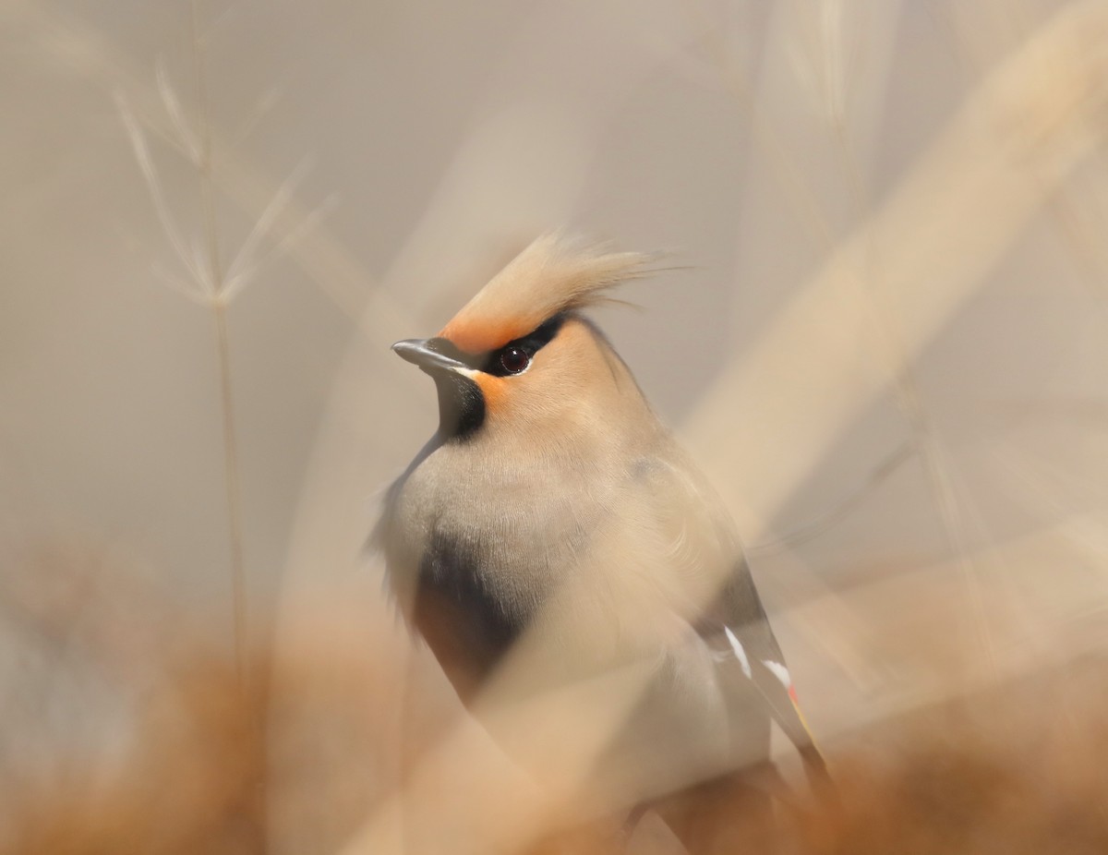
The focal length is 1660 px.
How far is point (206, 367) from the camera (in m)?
0.53
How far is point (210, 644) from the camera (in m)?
0.36
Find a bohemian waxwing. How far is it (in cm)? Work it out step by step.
Location: (578, 542)
Opposite edges: (467, 307), (693, 848)
Size in the image = √((693 - 467)² + (848 - 307)²) = 586 px
True size ≈ 13.8 cm
Distance from the camera = focal length · true size / size in the image = 1660 · 13.8 / 586 = 39.1 cm
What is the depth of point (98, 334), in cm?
51.9
